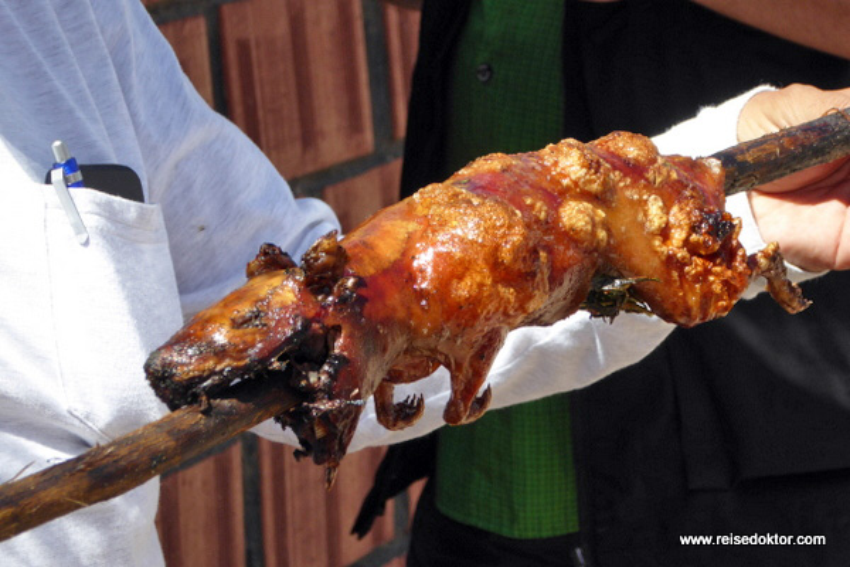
1. How far back from the lens is the blue pen at [64, 182]?
Estimated at 705 mm.
2. How far back from the lens is the chest pocket?
Estimated at 715 mm.
3. How far back from the lens is the roasted meat?
Estimated at 635 mm.
4. How far back from the lens is the pen clip?
Estimated at 705 mm.
5. How far back from the lens is the point at [468, 211]?
Estimated at 649 mm.
6. How far back from the lens is the point at [319, 441]?
Estimated at 573 mm.
